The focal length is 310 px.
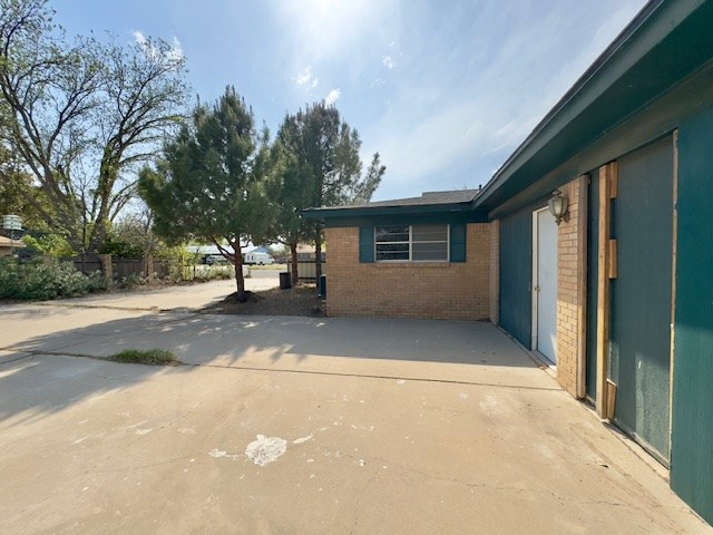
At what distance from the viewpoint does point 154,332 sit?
6707mm

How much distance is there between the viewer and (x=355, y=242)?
8.01 meters

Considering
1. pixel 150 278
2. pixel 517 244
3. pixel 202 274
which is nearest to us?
pixel 517 244

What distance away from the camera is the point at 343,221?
8.09 metres

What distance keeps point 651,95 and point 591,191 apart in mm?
1137

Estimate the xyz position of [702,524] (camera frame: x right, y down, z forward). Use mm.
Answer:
(1993, 1480, 1779)

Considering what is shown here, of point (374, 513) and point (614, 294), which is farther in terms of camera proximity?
point (614, 294)

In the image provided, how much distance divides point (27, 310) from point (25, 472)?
10.7 meters

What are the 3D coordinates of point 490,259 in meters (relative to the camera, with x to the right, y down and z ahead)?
(3.17, -0.20, 7.28)

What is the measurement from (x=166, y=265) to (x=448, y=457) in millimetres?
20697

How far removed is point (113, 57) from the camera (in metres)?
15.9

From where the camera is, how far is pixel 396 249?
7957 mm

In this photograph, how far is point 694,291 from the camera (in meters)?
1.89

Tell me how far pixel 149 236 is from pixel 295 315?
45.8ft

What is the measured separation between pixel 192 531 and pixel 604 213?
4.07 m

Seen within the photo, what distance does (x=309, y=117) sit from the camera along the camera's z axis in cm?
1314

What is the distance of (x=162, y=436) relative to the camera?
2771mm

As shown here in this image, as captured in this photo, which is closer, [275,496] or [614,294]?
[275,496]

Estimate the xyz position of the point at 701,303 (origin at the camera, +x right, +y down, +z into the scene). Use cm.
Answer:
(206, 22, 184)

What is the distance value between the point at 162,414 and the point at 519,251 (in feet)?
18.7

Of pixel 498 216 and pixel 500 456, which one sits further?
pixel 498 216

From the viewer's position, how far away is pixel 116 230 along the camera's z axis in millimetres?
17688

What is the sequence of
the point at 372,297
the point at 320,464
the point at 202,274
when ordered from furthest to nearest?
the point at 202,274
the point at 372,297
the point at 320,464
